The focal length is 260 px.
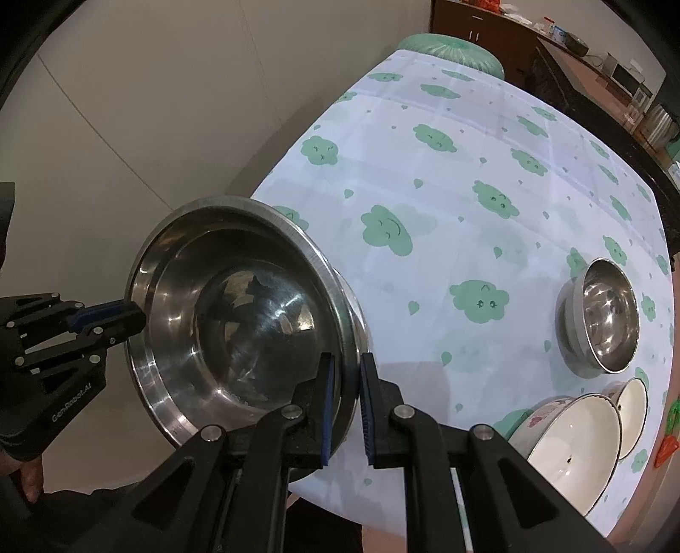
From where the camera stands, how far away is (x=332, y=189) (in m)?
0.297

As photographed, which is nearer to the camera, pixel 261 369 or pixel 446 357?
pixel 261 369

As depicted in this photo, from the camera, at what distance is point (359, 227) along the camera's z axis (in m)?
0.279

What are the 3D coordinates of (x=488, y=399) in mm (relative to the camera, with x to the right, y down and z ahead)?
(143, 105, 215)

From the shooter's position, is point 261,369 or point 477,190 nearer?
point 261,369

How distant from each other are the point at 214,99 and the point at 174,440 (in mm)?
590

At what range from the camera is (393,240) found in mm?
272

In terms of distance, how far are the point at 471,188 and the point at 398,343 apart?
21.4cm

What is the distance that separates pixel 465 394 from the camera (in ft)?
0.722

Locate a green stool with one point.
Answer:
(450, 46)

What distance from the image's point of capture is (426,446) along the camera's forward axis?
2.38 inches

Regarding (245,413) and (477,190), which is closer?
(245,413)

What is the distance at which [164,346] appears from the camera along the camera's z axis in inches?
6.43

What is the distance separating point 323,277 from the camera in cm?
11.2

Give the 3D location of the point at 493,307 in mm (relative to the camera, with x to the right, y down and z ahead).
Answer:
(156, 15, 241)

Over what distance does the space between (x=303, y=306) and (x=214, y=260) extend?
2.78 inches

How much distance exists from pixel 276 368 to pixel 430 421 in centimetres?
11.6

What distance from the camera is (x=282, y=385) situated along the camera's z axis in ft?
0.529

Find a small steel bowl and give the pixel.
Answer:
(603, 314)
